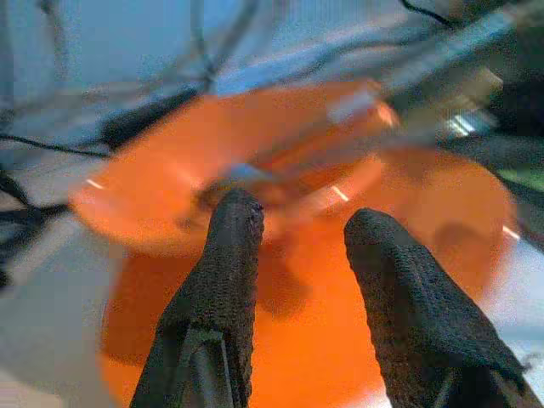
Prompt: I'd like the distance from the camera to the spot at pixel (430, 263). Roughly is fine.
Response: About 0.07 metres

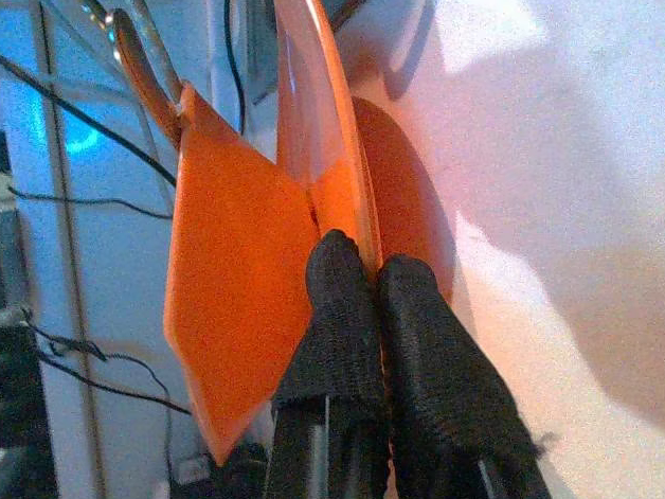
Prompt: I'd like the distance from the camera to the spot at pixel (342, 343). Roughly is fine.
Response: About 0.07 metres

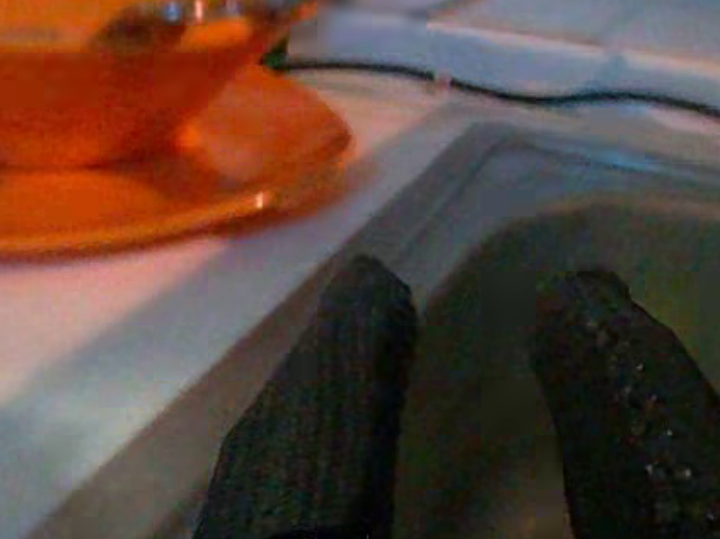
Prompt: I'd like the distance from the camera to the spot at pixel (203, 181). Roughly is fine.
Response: About 0.25 metres

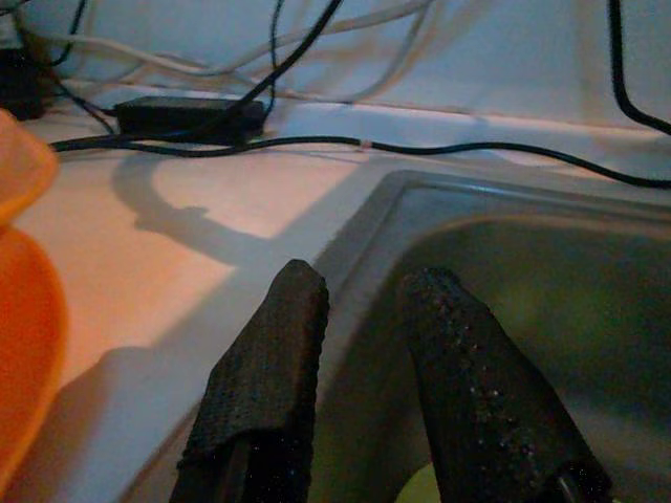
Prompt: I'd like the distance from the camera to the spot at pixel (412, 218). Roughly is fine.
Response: About 0.26 metres

